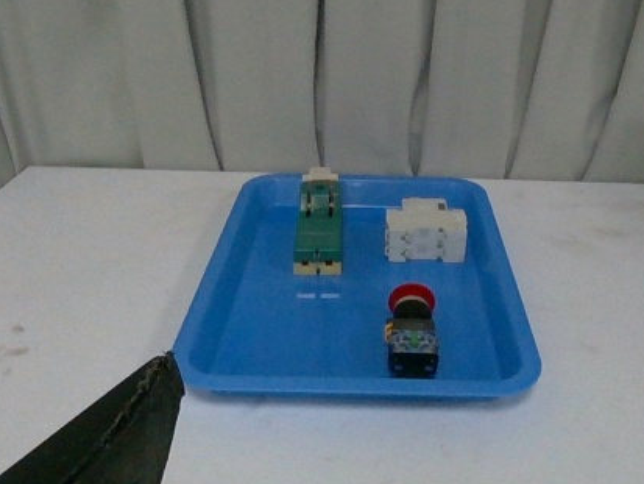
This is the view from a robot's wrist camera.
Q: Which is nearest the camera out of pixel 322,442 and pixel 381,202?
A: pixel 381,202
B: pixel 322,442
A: B: pixel 322,442
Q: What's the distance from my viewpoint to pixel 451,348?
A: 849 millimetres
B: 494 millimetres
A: B: 494 millimetres
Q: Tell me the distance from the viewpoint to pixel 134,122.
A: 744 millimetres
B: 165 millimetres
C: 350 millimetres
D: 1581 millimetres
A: A: 744 millimetres
